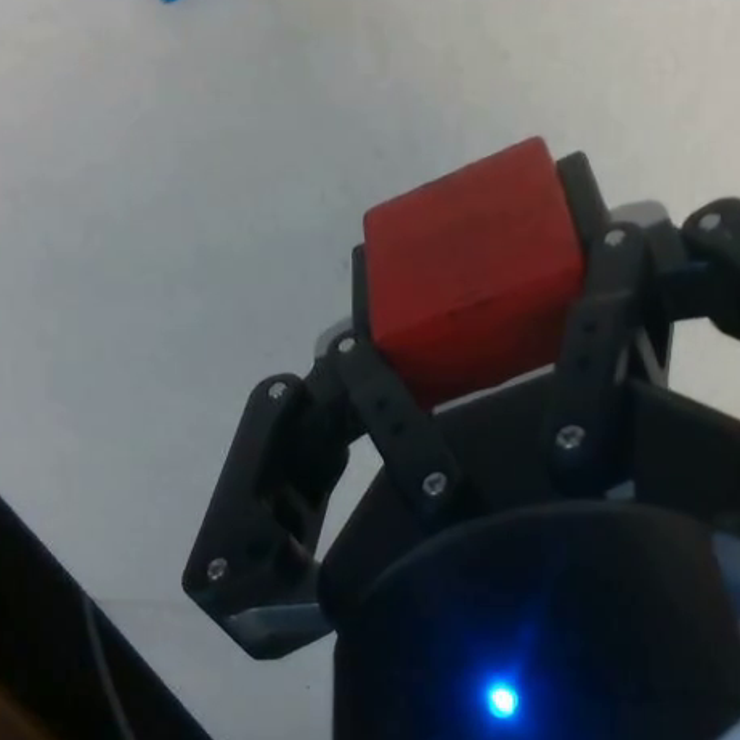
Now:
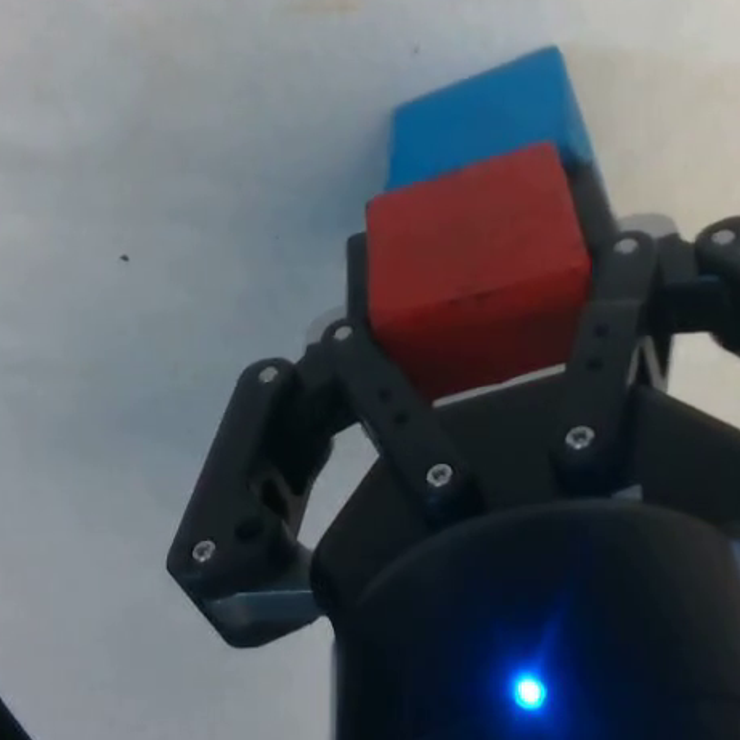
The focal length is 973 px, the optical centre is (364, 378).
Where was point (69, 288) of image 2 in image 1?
out of view
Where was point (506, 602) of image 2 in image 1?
on the gripper
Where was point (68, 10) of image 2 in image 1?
out of view
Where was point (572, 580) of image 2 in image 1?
on the gripper
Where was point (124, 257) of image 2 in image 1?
out of view
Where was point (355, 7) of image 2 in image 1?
out of view
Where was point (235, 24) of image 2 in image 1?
out of view
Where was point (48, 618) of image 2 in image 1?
[12, 403]
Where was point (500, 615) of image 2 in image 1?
on the gripper
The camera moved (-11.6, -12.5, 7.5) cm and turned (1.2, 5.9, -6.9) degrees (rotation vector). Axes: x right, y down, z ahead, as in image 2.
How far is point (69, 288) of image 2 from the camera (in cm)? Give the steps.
In image 1: out of view, so can't triangulate
Estimated depth: about 35.0 cm
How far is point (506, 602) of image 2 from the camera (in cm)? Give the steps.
In image 1: it moves with the camera, so can't triangulate
Estimated depth: about 11.3 cm
